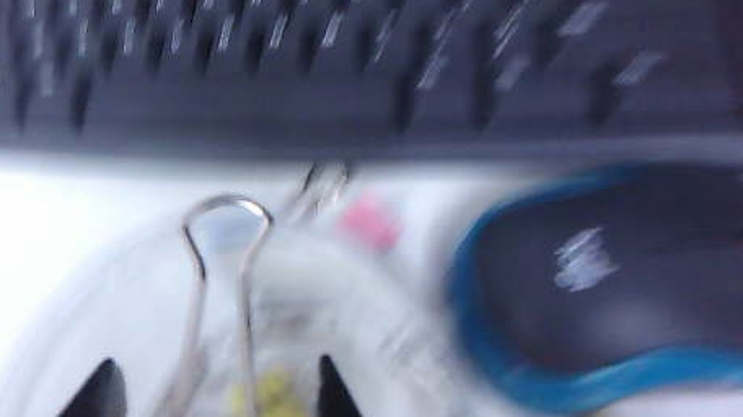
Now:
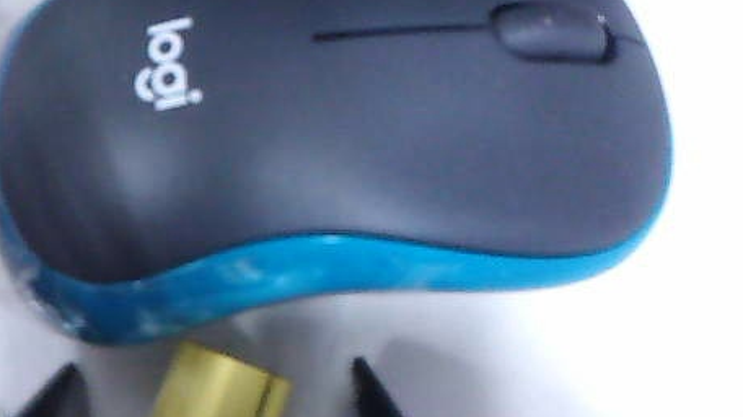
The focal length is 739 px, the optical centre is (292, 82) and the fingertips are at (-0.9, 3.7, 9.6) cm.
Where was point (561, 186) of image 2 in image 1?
out of view
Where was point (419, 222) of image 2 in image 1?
[727, 344]
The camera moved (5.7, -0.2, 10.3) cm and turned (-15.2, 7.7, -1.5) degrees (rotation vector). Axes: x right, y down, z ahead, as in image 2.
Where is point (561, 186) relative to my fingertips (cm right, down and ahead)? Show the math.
Match in image 1: out of view, so can't triangulate
Depth by eye ≈ 9.2 cm
Right of the camera = (x − centre x) × depth / focal length = (561 − 292) × 9.2 / 739 = 3.3 cm
Down from the camera = (y − centre y) × depth / focal length = (186 − 82) × 9.2 / 739 = 1.3 cm
From the fingertips = (right, down, depth) − fingertips = (3.3, 1.3, 9.2) − (-0.9, 3.7, 9.6) = (4.2, -2.4, -0.4) cm
Is that point where the fingertips would close? no
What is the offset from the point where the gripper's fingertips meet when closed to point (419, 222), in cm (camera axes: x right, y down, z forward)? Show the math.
Match in image 1: (727, 344)
Lens distortion: small
With the camera's turn undone = (727, 344) rotated by (15.2, -7.7, 1.5) degrees = (579, 137)
Parallax in x = 579 − 419 = 160 px
Pixels from centre = 579 − 292 = 287 px
Depth = (focal length × move right − pixels from centre × move ahead) / parallax = (739 × 5.7 − 287 × 10.3) / 160 = (4212.3 − 2956.1) / 160 = 1256.2 / 160 = 7.9 cm
Right of the camera = (x − centre x) × depth / focal length = (419 − 292) × 7.9 / 739 = 1.4 cm
Down from the camera = (y − centre y) × depth / focal length = (222 − 82) × 7.9 / 739 = 1.5 cm
From the fingertips = (right, down, depth) − fingertips = (1.4, 1.5, 7.9) − (-0.9, 3.7, 9.6) = (2.3, -2.2, -1.7) cm
Is that point where the fingertips would close? no
